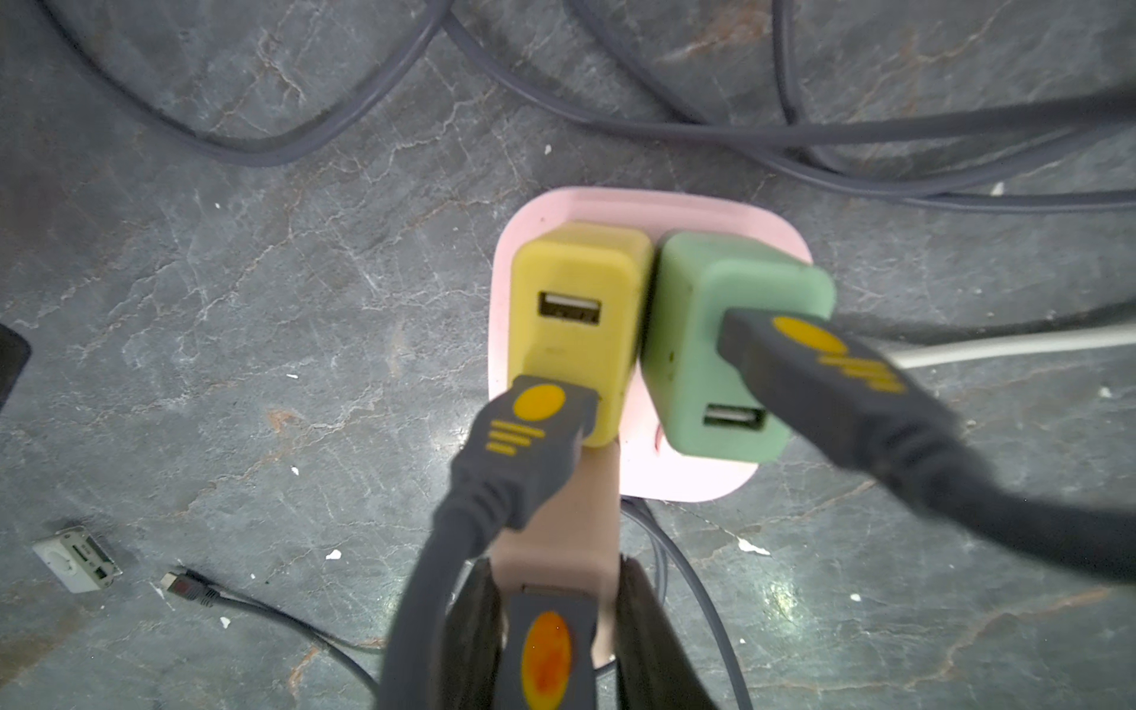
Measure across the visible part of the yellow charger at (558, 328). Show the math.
True span ≈ 2.7 cm
Edge pixels: (509, 320), (638, 342)
Apparent span = √((638 - 509)² + (342 - 320)²) = 131 px
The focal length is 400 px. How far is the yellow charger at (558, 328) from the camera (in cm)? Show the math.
Distance from the camera = focal length × true span / apparent span = 400 × 2.7 / 131 = 8.2 cm
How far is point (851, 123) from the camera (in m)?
0.123
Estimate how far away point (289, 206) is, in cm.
15.7
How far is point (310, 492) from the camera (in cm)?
21.1
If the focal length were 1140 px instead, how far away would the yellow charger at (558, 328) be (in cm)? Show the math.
Distance from the camera = focal length × true span / apparent span = 1140 × 2.7 / 131 = 23.5 cm
